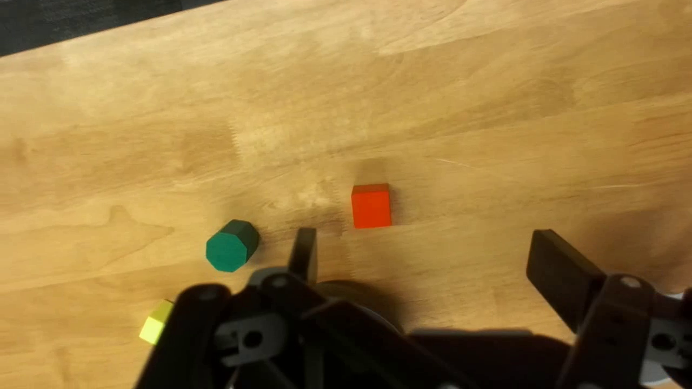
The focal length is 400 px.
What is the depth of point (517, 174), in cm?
35.1
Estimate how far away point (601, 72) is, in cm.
32.3
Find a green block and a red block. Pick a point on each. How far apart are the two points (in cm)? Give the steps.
Green block: pixel (227, 250), depth: about 35.3 cm
Red block: pixel (371, 206), depth: about 34.0 cm
Gap across the image: about 13.3 cm
Depth gap = 35.3 - 34.0 = 1.3 cm
Total distance = sqrt(gap across the image^2 + depth gap^2) = sqrt(13.3^2 + 1.3^2) = 13.4 cm
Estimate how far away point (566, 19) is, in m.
0.315
